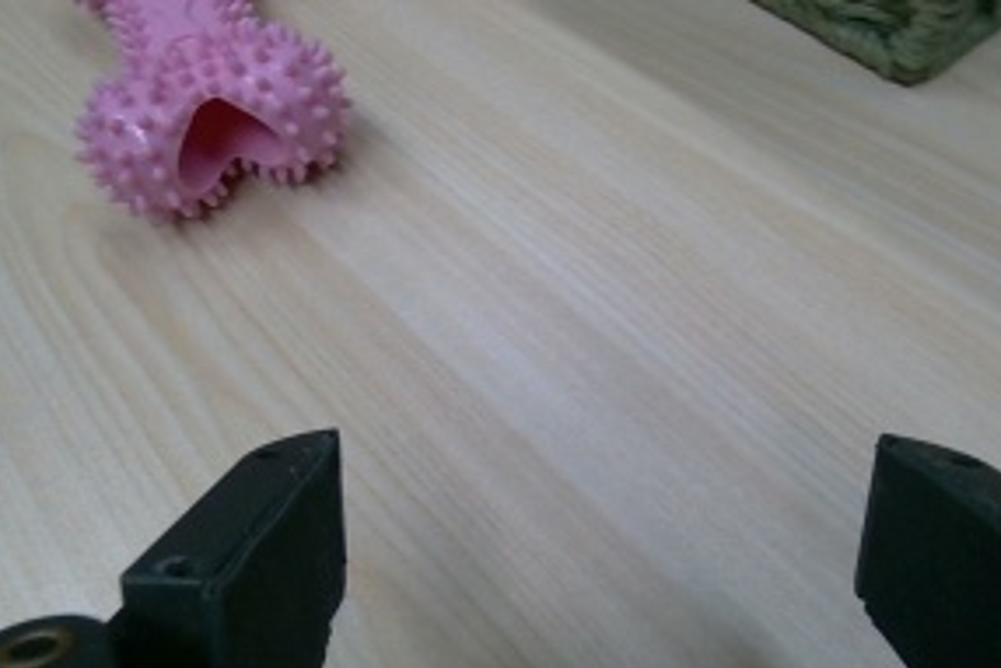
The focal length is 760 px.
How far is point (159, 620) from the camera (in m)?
0.064
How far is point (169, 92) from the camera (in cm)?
15.9
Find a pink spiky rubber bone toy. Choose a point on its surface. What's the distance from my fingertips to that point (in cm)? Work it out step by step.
Where the fingertips would meet: at (587, 463), depth: about 11.2 cm
Pink spiky rubber bone toy: at (222, 103), depth: about 17.0 cm
Forward = object depth - fingertip depth = 17.0 - 11.2 = 5.8 cm
Right of the fingertips: about -7.7 cm
Down from the fingertips: about -7.7 cm
Distance = sqrt(forward^2 + right^2 + down^2) = sqrt(5.8^2 + (-7.7)^2 + (-7.7)^2) = 12.3 cm
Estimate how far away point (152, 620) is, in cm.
6.4
